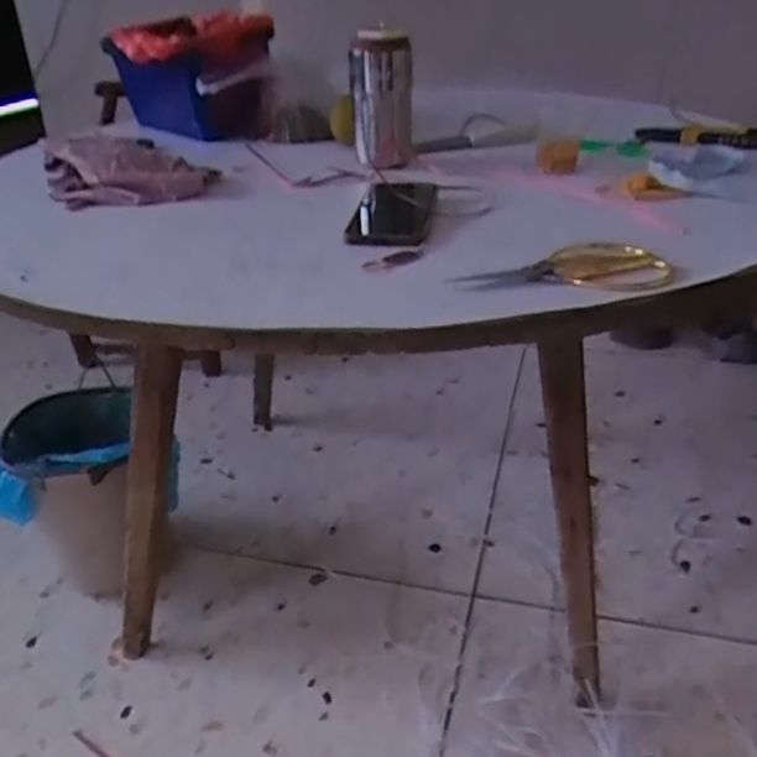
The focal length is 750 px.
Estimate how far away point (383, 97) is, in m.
0.936
